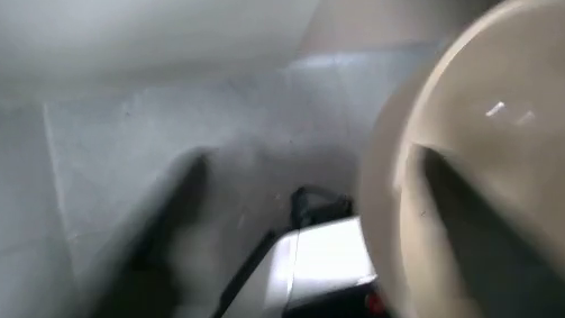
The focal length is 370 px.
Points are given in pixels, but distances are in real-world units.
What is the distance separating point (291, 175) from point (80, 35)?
0.447 meters

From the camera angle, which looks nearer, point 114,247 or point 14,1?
point 14,1

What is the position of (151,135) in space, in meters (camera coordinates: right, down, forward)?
(-0.242, -0.043, 0.683)

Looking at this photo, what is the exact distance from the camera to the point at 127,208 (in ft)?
2.198

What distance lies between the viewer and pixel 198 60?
0.509m

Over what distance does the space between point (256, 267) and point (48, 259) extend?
0.362 m

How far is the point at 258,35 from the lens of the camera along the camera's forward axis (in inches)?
18.12

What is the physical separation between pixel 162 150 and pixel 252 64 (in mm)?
242

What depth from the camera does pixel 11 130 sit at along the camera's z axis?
1.799 feet

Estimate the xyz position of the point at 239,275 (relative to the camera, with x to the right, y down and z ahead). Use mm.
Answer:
(-57, 157, 487)

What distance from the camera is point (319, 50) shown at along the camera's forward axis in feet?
2.066

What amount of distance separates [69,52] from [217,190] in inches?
14.18

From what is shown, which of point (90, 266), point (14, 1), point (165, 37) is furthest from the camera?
point (90, 266)

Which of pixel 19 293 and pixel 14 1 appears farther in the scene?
pixel 19 293

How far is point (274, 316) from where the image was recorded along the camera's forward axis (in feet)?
1.530

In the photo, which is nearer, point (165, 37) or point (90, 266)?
point (165, 37)

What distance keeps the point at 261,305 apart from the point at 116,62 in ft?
1.163

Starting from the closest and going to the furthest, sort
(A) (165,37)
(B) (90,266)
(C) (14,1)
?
(C) (14,1), (A) (165,37), (B) (90,266)

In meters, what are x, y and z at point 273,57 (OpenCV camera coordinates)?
(-0.013, -0.154, 0.569)

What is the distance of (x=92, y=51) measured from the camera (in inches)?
16.36

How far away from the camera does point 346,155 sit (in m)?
0.751

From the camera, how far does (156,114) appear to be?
688 millimetres

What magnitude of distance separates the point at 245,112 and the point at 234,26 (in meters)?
0.309
